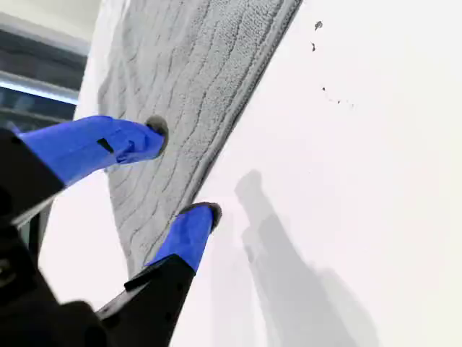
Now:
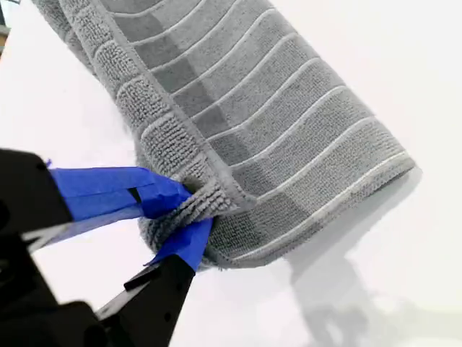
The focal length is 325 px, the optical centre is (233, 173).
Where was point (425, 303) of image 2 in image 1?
[239, 274]
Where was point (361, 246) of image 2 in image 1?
hidden
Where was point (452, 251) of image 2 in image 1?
[249, 203]
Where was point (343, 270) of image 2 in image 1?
hidden
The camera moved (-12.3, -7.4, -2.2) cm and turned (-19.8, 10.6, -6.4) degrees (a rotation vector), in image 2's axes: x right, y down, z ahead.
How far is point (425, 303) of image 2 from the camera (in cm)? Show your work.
Match in image 1: (239, 274)
Lens distortion: small
Corrected for the turn = (239, 274) rotated by (19.8, -10.6, 6.4) degrees = (174, 156)
Shift in x = 174 - 425 = -251 px
Pixels from centre = 174 - 233 = -59 px
Depth = (focal length * move right - pixels from centre * move ahead) / shift = (325 * (-12.3) - (-59) * (-2.2)) / (-251) = (-3997.5 - 129.8) / (-251) = -4127.3 / (-251) = 16.4 cm
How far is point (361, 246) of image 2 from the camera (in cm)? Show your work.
Match in image 1: hidden, so can't triangulate
Estimated depth ~ 18.7 cm
